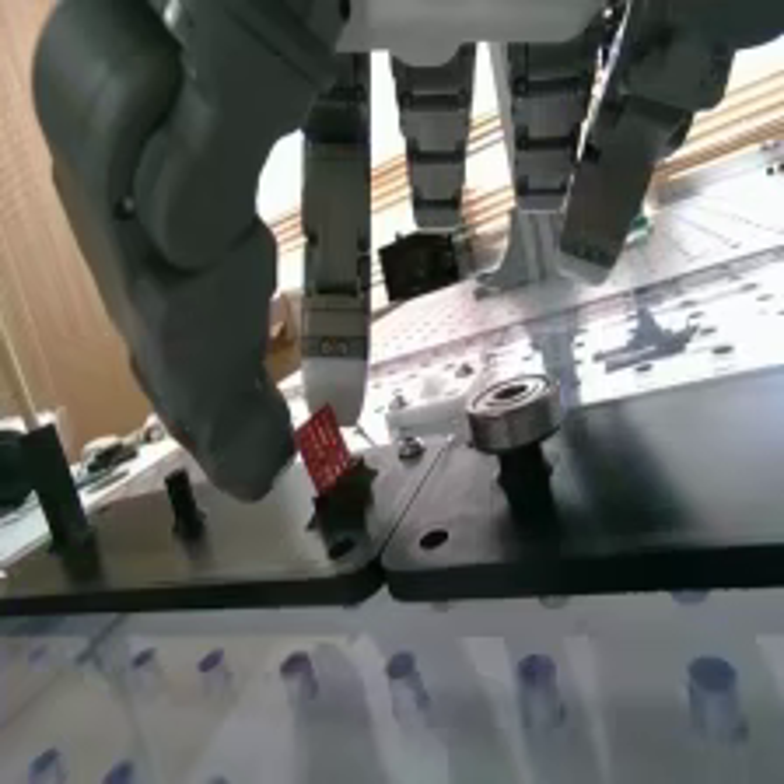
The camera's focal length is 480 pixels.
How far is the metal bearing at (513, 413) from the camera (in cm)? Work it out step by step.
Actual size ≈ 2.1 cm
Opposite edges: (469, 425), (558, 402)
Size in the image = √((558 - 469)² + (425 - 402)²) = 92 px
Depth = focal length × actual size / size in the image = 480 × 2.1 / 92 = 11.0 cm
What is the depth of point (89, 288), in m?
2.700
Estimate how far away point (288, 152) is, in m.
3.218
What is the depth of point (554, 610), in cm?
8.7
